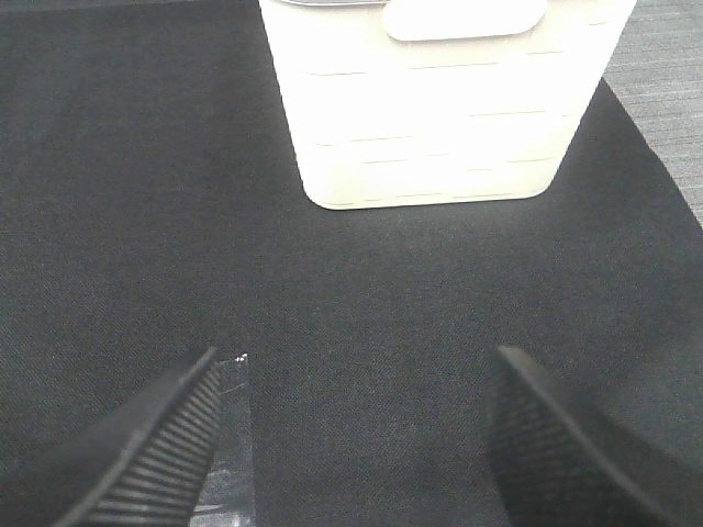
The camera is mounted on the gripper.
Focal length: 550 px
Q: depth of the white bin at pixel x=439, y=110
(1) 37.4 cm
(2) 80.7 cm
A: (1)
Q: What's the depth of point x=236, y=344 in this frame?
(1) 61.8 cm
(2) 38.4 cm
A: (2)
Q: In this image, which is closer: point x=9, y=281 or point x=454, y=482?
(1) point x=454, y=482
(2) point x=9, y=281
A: (1)
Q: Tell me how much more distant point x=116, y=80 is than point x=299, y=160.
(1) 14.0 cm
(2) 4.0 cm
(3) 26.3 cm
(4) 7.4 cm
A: (1)
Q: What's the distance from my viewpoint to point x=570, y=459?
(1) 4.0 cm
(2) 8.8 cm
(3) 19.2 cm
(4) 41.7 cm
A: (2)
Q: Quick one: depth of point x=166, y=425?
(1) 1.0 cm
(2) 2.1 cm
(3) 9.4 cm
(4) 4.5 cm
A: (3)
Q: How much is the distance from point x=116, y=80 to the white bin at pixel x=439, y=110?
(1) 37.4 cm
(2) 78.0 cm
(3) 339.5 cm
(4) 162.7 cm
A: (1)
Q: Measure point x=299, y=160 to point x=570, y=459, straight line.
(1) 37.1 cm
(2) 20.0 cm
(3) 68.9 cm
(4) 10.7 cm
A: (1)
